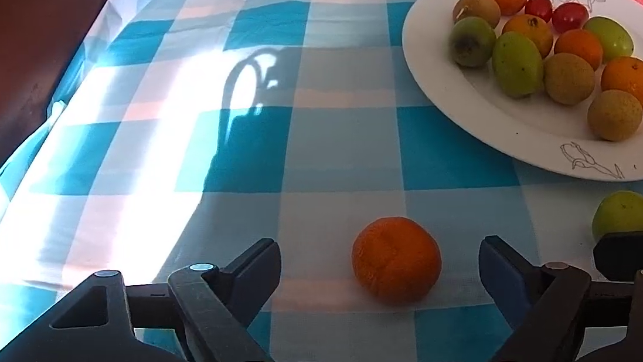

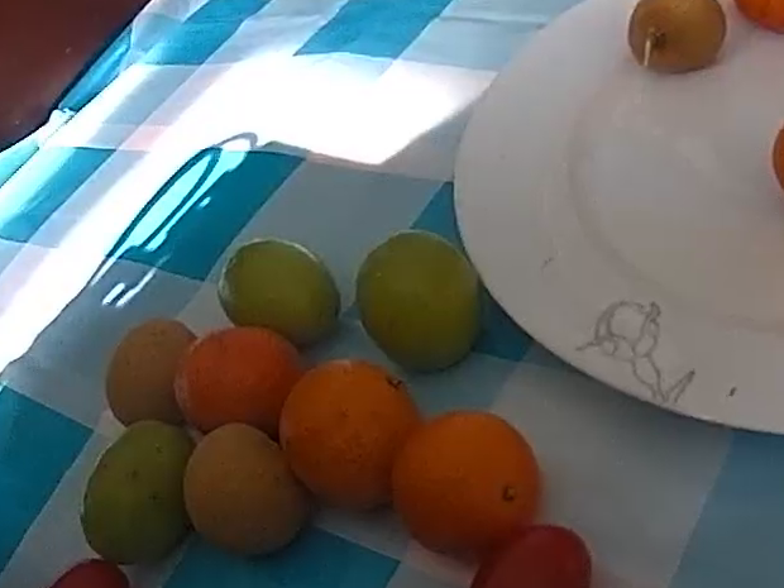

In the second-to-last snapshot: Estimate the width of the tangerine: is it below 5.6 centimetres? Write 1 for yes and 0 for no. 1
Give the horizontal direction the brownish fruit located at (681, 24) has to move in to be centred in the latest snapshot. Left.
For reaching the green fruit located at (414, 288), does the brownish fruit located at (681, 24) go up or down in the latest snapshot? Down.
